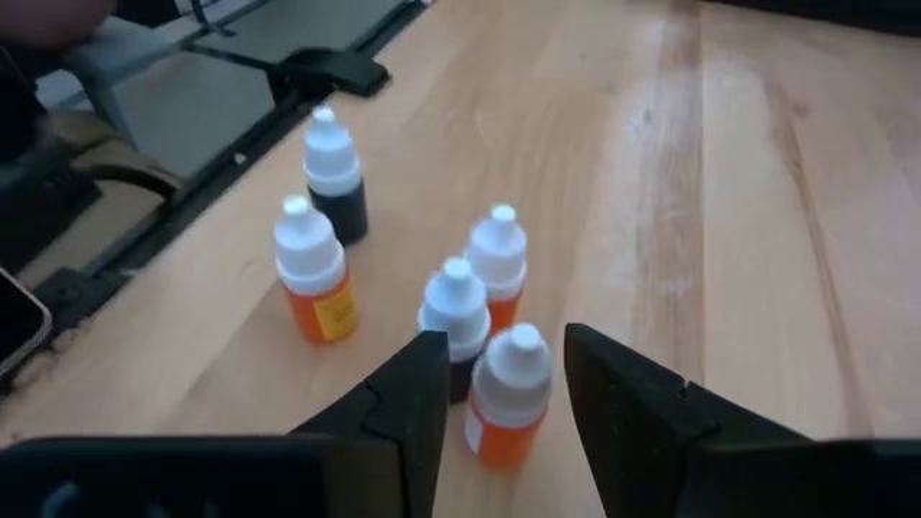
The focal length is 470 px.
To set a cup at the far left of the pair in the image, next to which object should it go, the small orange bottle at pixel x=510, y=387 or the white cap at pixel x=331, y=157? The white cap.
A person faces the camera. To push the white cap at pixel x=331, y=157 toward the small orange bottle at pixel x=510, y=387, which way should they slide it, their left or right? Left.
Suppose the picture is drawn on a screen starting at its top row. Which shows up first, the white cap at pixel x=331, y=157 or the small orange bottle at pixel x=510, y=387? The white cap.
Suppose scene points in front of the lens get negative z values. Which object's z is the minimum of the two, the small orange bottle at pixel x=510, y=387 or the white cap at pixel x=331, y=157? The white cap.
